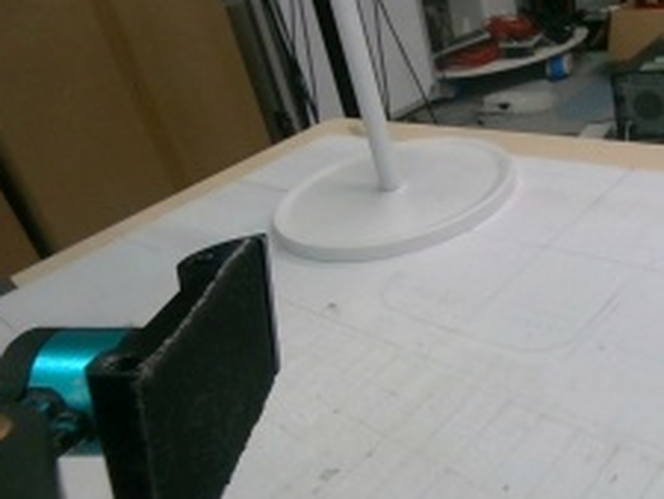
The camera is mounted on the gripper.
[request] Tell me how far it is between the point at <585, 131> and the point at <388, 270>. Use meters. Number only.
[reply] 2.1
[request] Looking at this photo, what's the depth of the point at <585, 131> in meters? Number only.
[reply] 2.3
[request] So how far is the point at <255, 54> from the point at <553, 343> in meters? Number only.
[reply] 2.1
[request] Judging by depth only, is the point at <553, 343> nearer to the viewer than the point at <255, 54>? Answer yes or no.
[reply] yes
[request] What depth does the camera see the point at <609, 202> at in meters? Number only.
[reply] 0.4
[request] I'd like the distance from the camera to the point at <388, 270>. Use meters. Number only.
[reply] 0.5
